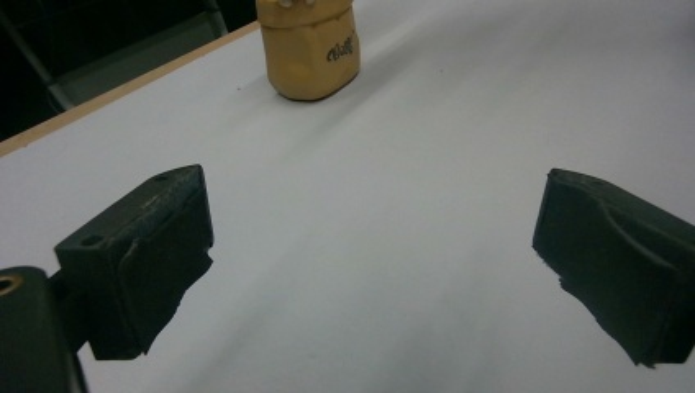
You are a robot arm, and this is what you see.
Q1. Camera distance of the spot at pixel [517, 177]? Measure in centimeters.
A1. 19.9 centimeters.

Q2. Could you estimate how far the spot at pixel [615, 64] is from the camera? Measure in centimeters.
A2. Depth: 27.3 centimeters.

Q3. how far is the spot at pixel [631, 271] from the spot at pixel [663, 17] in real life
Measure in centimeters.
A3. My estimate is 38.4 centimeters.

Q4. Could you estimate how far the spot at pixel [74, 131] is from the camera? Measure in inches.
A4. The spot at pixel [74, 131] sits about 13.0 inches away.

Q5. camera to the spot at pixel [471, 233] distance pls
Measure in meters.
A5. It's about 0.176 meters away.

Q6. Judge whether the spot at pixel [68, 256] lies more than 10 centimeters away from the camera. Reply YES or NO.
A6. NO

